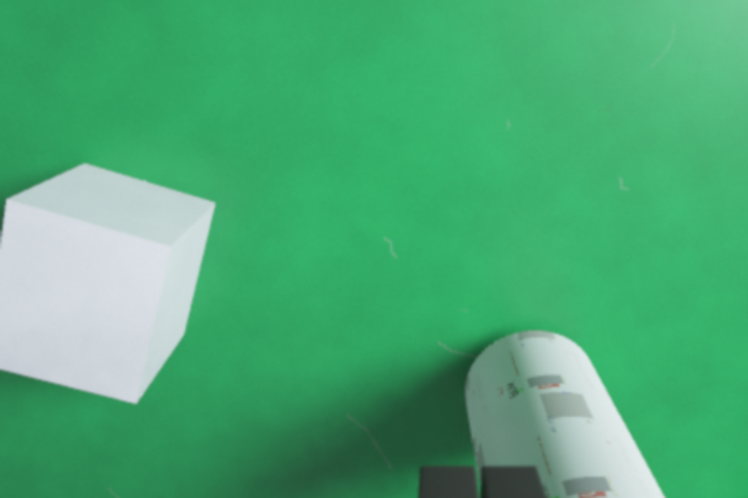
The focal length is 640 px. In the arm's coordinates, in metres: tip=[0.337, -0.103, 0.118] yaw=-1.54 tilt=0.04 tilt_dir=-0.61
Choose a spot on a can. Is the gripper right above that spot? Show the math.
Can: pixel (570, 445)
Going straight down, the gripper lands at: (436, 229)
Gap right in the picture ≈ 0.035 m
Gap up in the picture ≈ -0.041 m
Picture right, in the arm's axes = (cos(yaw), sin(yaw)) = (cos(-1.54), sin(-1.54)) = (0.031, -1.000)
Picture up, in the arm's axes = (-sin(yaw), cos(yaw)) = (1.000, 0.031)
Move = gap right · picture right + gap up · picture up = 0.035 · (0.031, -1.000) + (-0.041) · (1.000, 0.031) = (-0.040, -0.036) m
New position = tip + move = (0.337, -0.103) + (-0.040, -0.036) = (0.297, -0.139) m
Length of the move = √((-0.040)² + (-0.036)²) = 0.054 m
Lined up (within 0.02 m)? 0.054 ≥ 0.02, so no
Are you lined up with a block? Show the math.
Block: pixel (98, 278)
Going straight down, the gripper lands at: (436, 229)
Gap right in the picture ≈ -0.105 m
Gap up in the picture ≈ 0.001 m
Picture right, in the arm's axes = (cos(yaw), sin(yaw)) = (cos(-1.54), sin(-1.54)) = (0.031, -1.000)
Picture up, in the arm's axes = (-sin(yaw), cos(yaw)) = (1.000, 0.031)
Move = gap right · picture right + gap up · picture up = -0.105 · (0.031, -1.000) + 0.001 · (1.000, 0.031) = (-0.002, 0.105) m
New position = tip + move = (0.337, -0.103) + (-0.002, 0.105) = (0.335, 0.002) m
Length of the move = √((-0.002)² + 0.105²) = 0.105 m
Lined up (within 0.02 m)? 0.105 ≥ 0.02, so no
